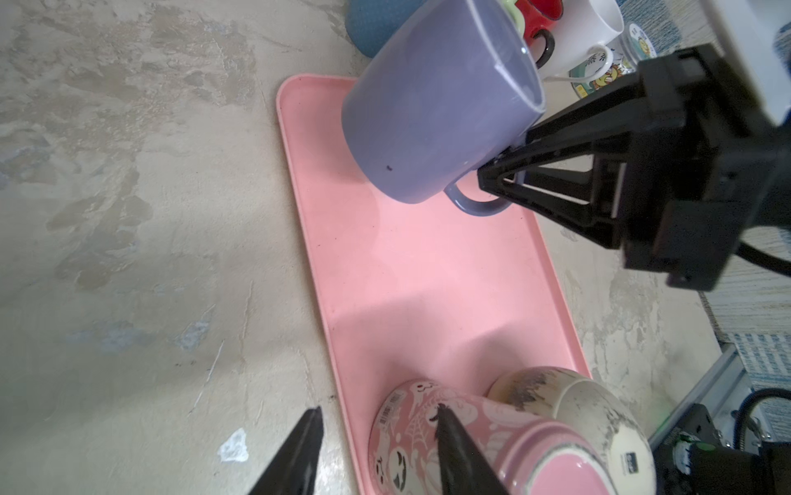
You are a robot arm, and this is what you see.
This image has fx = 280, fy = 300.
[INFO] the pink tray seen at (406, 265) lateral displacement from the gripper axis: 27 millimeters right
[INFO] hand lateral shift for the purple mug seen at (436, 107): 32 millimeters right
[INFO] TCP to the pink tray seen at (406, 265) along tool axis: 152 millimeters
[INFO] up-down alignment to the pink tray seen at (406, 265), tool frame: 44 millimeters down
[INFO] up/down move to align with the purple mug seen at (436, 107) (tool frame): 80 millimeters up
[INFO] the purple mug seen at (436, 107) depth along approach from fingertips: 94 millimeters
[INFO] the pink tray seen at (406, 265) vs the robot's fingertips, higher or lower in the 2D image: higher
